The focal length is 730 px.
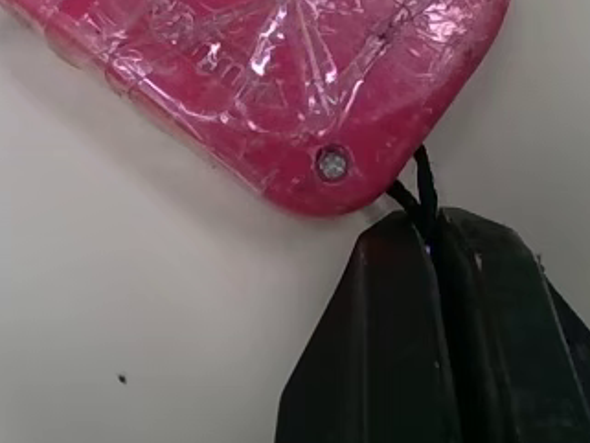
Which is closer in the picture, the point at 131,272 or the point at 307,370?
the point at 307,370

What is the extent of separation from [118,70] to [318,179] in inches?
1.04

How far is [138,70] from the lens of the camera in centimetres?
8.5

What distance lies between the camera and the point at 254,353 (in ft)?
0.329

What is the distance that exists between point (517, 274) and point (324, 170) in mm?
26

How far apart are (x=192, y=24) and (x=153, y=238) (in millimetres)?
30

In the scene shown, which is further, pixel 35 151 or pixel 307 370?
pixel 35 151

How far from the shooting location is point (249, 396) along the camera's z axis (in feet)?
0.328

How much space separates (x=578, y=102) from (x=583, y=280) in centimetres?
2.6

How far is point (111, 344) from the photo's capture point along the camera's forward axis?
100 mm

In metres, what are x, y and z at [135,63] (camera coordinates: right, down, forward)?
(-0.018, -0.018, 0.085)

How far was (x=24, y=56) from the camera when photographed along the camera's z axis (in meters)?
0.100

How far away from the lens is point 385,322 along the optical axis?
0.072 meters

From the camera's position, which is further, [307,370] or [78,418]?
[78,418]

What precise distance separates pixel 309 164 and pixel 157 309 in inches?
1.20

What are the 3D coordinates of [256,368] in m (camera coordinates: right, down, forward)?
(-0.005, 0.020, 0.100)

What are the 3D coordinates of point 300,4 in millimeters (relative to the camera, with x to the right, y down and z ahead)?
(1, -26, 86)

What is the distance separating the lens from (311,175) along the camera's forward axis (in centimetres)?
8.6

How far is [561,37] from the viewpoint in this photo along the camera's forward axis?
10.3 cm

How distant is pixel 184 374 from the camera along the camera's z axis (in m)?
0.100

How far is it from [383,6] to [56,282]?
56mm
